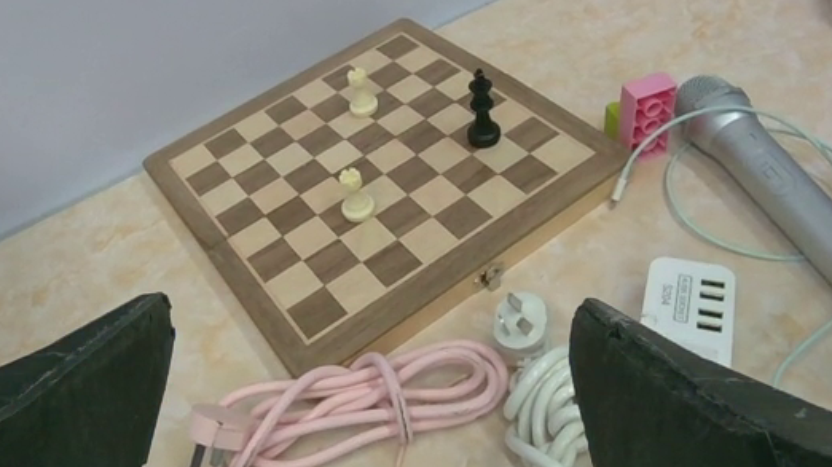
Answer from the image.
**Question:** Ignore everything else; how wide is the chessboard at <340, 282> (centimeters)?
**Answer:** 29 centimeters

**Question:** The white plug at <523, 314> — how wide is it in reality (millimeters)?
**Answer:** 29 millimeters

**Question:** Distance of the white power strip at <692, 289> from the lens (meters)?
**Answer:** 0.41 meters

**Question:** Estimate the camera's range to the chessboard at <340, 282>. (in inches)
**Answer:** 18 inches

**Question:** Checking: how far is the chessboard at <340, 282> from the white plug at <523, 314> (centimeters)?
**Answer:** 13 centimeters

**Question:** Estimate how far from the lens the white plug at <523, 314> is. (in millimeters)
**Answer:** 398 millimeters

